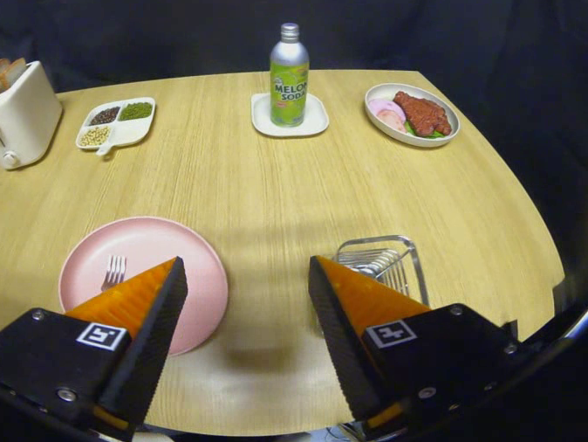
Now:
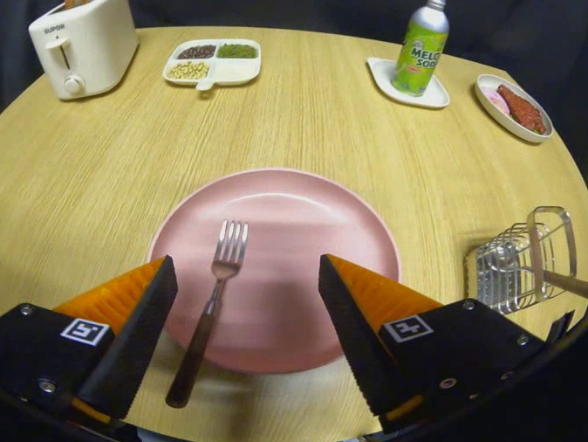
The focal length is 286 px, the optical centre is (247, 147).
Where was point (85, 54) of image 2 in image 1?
[14, 133]
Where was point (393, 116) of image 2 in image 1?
[263, 152]
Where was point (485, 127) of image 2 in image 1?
[371, 142]
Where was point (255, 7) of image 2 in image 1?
[160, 58]
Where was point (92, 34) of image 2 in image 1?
[16, 116]
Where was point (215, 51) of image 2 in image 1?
[118, 113]
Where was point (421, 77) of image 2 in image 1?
[292, 109]
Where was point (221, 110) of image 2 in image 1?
[117, 169]
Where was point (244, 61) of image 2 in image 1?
[139, 121]
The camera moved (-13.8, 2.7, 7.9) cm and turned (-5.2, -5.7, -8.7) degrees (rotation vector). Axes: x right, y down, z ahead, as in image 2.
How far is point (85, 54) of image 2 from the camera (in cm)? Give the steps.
In image 1: (14, 133)
Lens distortion: too large to triangulate
Estimated depth ≈ 34.3 cm
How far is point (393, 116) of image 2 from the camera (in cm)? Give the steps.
In image 1: (263, 152)
Lens distortion: too large to triangulate
Estimated depth ≈ 37.3 cm
